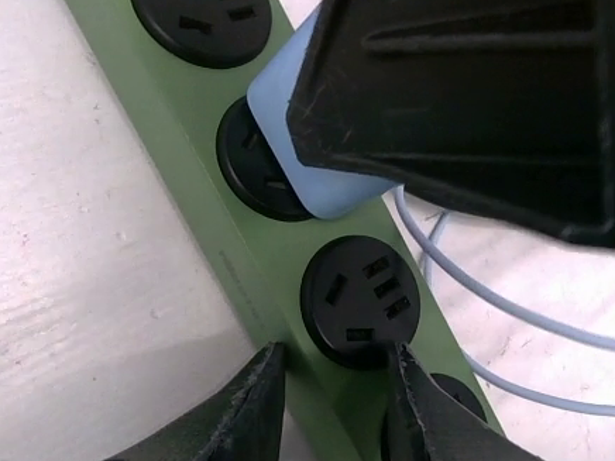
Given the socket at <189, 131> and point <490, 97>, the farther one from the lens is the socket at <189, 131>.
Given point <263, 439> and point <162, 422>, the farther one from the lens is point <162, 422>.
Given point <573, 396> and point <50, 257>, the farther one from the lens is point <573, 396>.
Given point <303, 425> and point <406, 81>, the farther one from the lens is point <303, 425>.
From the socket at <189, 131> to point <263, 439> it is 7.7 cm.
The actual distance between point <573, 396> and point <406, 81> is close to 17.9 cm.
Point <162, 422> and point <50, 257> are 5.2 cm apart.
The Euclidean distance from point <303, 425> to point <490, 97> measures 11.5 cm.
